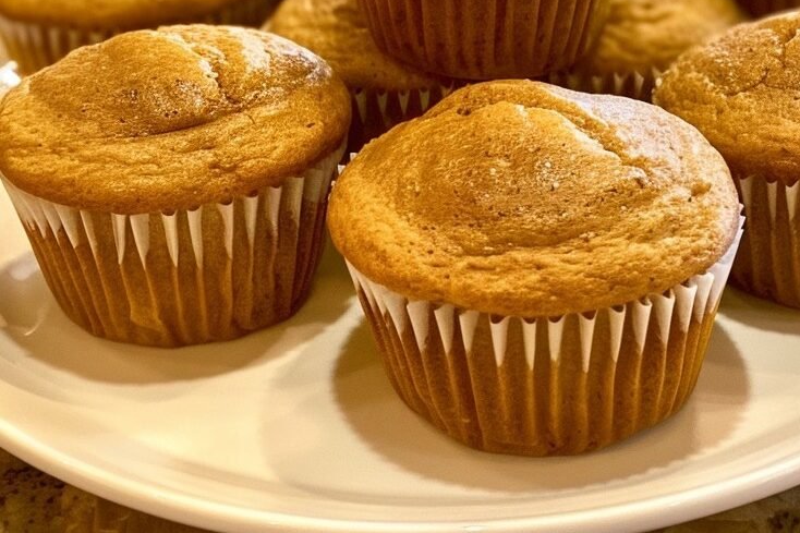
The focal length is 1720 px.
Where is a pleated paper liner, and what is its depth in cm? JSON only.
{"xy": [547, 366], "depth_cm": 30.9}
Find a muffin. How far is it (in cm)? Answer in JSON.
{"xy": [540, 264], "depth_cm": 30.3}
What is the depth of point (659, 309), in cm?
30.8
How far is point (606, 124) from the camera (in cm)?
32.5
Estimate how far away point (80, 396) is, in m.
0.332
